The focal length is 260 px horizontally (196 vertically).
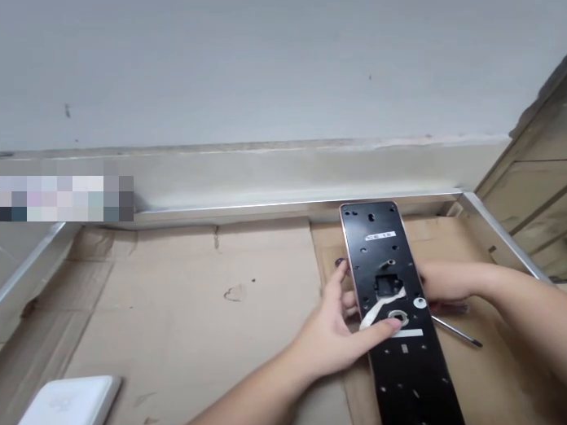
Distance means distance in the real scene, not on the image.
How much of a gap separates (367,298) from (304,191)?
22.9 centimetres

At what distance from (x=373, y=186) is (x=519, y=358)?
1.221 ft

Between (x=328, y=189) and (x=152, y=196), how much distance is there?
261 mm

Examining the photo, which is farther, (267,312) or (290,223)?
(290,223)

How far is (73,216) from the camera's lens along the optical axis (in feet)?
1.408

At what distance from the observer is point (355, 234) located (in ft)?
1.022

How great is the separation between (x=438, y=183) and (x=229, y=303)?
1.371 ft

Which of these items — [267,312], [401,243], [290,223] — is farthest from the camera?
[290,223]

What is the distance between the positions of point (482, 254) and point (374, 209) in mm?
233

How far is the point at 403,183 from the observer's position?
41.4cm

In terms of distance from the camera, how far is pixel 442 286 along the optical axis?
0.811 ft

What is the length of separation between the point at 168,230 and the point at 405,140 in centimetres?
42.4

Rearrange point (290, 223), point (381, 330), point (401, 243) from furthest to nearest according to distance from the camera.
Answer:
point (290, 223), point (401, 243), point (381, 330)

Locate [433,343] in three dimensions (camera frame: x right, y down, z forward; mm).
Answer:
(157, 183, 224)

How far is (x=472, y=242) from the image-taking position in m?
0.384

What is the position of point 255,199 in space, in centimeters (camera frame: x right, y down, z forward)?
(-3.9, -2.5, 41.4)

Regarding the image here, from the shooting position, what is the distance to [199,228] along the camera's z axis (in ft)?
1.592

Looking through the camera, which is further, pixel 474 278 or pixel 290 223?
pixel 290 223

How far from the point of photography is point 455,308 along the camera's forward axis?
295 millimetres

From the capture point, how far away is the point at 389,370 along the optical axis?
0.715 ft

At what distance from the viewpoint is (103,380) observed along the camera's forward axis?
11.78 inches

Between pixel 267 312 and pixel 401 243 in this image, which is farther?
pixel 267 312

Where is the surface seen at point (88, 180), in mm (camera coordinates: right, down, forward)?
(-260, -52, 431)
